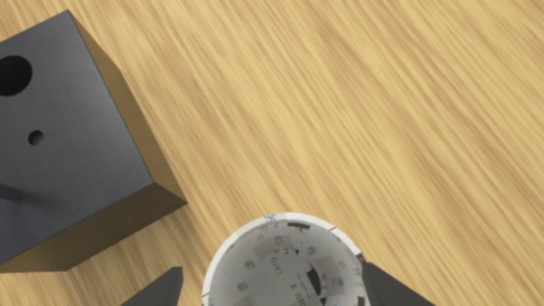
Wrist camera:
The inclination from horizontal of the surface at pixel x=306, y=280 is 0 degrees.
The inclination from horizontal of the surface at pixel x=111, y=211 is 90 degrees.
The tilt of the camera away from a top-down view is 15 degrees.
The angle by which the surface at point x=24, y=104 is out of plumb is 90 degrees.
